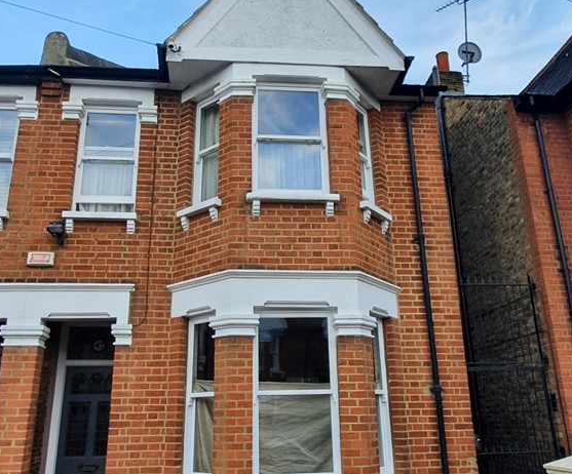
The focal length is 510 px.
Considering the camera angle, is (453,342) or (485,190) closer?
(453,342)

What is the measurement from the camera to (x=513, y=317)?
26.9 feet

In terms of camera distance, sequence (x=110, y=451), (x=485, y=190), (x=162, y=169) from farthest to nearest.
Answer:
(x=485, y=190) → (x=162, y=169) → (x=110, y=451)

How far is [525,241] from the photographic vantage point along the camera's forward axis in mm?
7933

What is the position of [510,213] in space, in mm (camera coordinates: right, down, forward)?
(3683, -379, 8409)

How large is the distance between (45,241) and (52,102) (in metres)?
2.08

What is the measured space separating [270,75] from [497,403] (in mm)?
6593

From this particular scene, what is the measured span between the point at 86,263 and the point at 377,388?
4.00 m

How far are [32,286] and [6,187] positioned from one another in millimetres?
1589

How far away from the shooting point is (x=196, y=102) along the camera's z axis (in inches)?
293

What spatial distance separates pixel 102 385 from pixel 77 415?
0.48 metres

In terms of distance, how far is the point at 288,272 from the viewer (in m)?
6.13

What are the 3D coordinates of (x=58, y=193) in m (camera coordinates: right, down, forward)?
(-3.04, -0.58, 6.83)

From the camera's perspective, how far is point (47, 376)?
6.74 m

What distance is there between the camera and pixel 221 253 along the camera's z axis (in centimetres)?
625

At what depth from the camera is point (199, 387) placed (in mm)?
6227

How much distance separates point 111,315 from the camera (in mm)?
6355

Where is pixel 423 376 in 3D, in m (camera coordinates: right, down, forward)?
(1.77, 1.79, 6.60)

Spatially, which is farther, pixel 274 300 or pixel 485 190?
pixel 485 190

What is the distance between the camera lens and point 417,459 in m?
6.28

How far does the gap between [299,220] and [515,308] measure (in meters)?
4.11

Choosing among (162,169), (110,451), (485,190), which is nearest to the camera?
(110,451)

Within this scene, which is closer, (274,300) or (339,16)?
(274,300)
